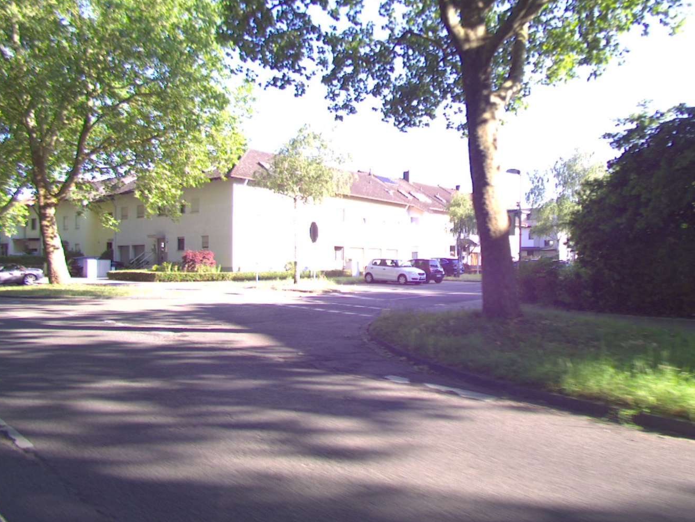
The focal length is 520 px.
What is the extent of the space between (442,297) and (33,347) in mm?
16164

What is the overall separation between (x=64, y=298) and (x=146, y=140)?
8.77 meters

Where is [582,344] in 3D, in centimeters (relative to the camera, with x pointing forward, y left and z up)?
(742, -347, -119)

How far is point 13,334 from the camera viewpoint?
454 inches

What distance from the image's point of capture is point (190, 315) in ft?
48.2

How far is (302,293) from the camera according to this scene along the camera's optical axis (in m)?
22.6

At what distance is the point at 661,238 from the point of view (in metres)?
12.3

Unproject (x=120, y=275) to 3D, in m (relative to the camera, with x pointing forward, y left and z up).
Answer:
(34.95, 14.43, -0.87)

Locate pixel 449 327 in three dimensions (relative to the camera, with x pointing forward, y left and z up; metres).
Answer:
(8.56, -1.71, -1.08)

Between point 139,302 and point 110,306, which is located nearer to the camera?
point 110,306

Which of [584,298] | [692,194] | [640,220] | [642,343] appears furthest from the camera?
[584,298]

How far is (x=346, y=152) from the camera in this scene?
81.4 feet

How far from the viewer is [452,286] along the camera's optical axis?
101ft

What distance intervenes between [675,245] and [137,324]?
519 inches

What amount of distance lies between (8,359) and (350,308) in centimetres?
1000

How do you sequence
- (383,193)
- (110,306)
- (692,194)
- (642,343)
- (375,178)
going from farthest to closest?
(375,178)
(383,193)
(110,306)
(692,194)
(642,343)

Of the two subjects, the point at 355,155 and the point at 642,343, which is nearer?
the point at 642,343

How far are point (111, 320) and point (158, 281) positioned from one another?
19.5 m

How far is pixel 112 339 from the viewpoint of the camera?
404 inches

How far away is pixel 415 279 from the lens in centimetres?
2862

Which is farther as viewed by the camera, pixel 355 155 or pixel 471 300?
pixel 355 155

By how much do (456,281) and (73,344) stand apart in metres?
27.8

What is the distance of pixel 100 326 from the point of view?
12.6 meters
